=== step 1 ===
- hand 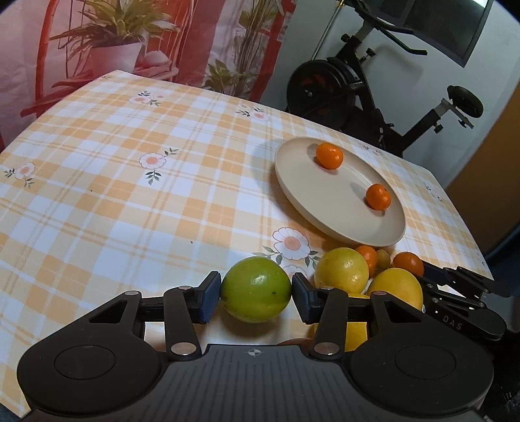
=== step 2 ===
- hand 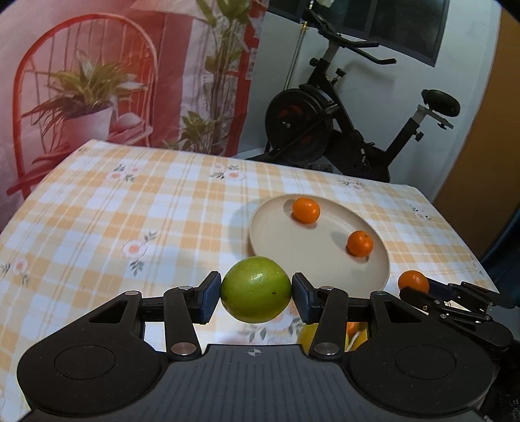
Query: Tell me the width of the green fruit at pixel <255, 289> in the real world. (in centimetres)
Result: 4.2 centimeters
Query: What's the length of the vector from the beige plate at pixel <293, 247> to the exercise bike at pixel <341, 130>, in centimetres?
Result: 109.8 centimeters
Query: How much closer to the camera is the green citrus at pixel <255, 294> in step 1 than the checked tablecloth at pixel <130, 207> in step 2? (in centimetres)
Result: 17.9 centimeters
